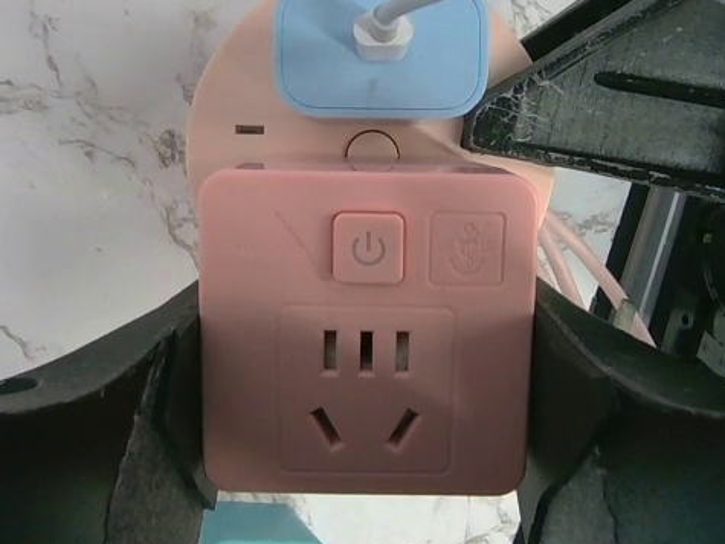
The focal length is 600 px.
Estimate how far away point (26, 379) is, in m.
0.078
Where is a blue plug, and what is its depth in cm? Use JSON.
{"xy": [324, 80], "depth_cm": 11.8}
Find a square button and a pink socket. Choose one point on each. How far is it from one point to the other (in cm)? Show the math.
Square button: pixel (368, 240), depth: about 10.1 cm
Pink socket: pixel (368, 295), depth: about 10.3 cm
Difference across the image: about 1.0 cm
Depth difference = 10.3 - 10.1 = 0.2 cm
Distance = sqrt(difference across the image^2 + depth difference^2) = sqrt(1.0^2 + 0.2^2) = 1.0 cm
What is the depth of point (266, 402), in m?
0.104
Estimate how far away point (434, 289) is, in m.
0.103
